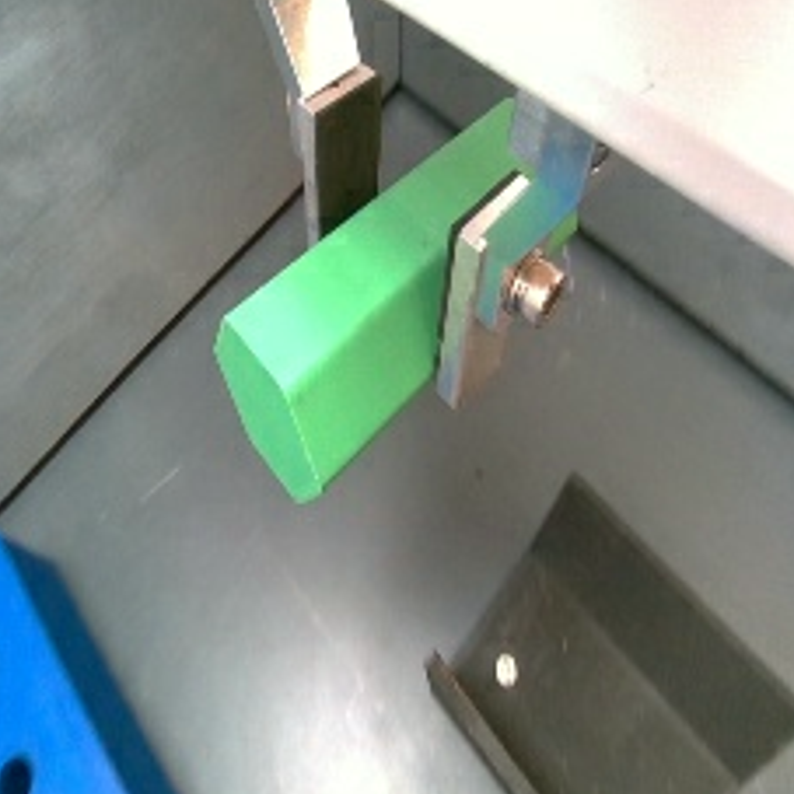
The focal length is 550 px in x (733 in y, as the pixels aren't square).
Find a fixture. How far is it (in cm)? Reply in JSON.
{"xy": [610, 683], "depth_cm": 26.4}
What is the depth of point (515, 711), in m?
0.265
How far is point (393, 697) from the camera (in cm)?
28.3
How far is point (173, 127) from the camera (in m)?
0.359
